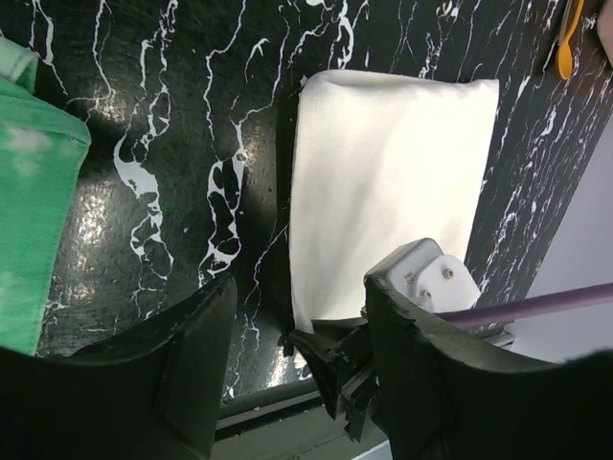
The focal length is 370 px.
Judging by eye, the spot at (468, 39) is 33.7cm from the camera.
The depth of the spot at (356, 159) is 29.8cm.
The direct distance between the spot at (356, 159) and the spot at (53, 236) works out to 21.1cm.
Of the spot at (53, 236) and the spot at (549, 180), the lower depth value goes to the spot at (53, 236).
The camera is separated from the spot at (164, 81) by 19.2cm.
The camera is separated from the spot at (430, 303) by 18.3cm.
